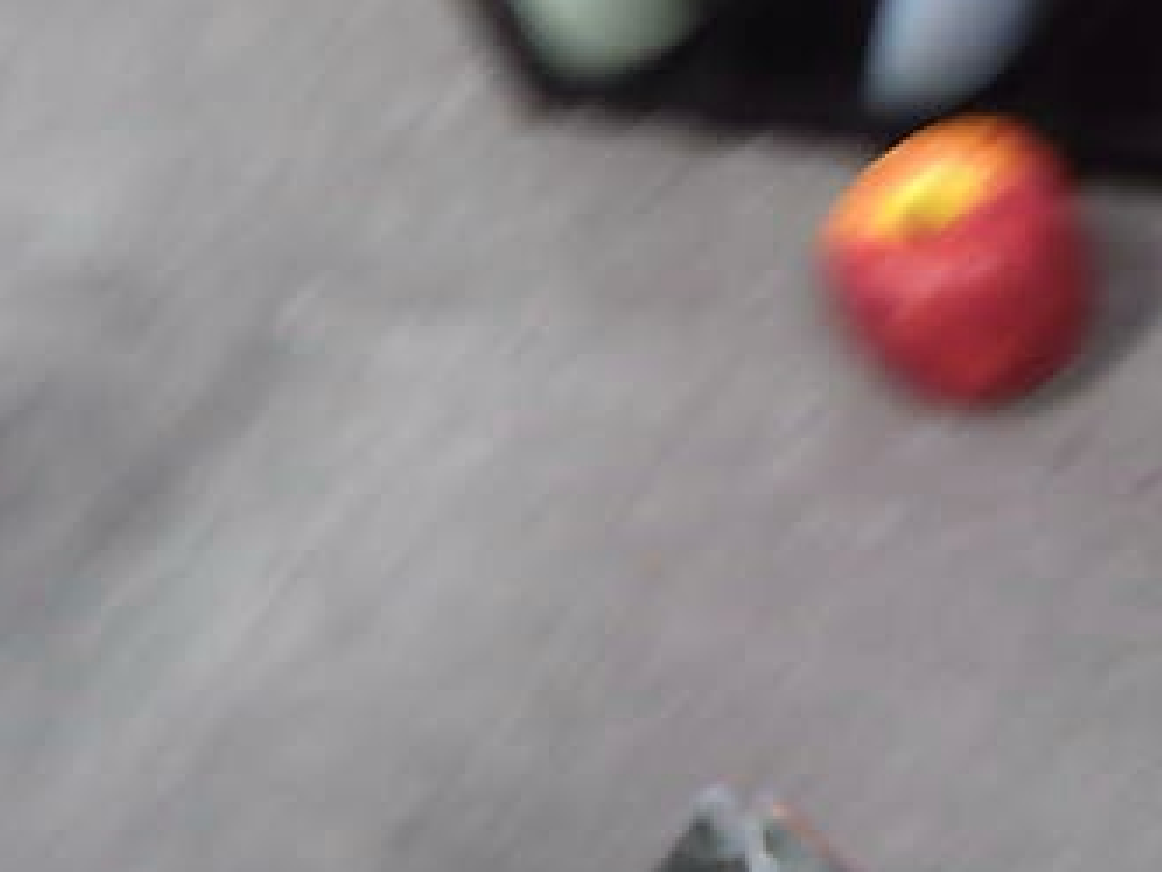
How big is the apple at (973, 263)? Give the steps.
Physical size ≈ 7.4 cm
Edges: (875, 165), (1068, 358)
Size in pixels = √((1068 − 875)² + (358 − 165)²) = 273 px
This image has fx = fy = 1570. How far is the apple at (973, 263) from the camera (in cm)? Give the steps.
Depth = focal length × physical size / size in pixels = 1570 × 7.4 / 273 = 42.6 cm
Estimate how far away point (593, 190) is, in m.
0.564
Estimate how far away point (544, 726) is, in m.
0.435
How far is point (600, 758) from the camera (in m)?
0.423
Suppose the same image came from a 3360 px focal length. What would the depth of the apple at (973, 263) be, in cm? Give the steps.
Depth = focal length × physical size / size in pixels = 3360 × 7.4 / 273 = 91.1 cm
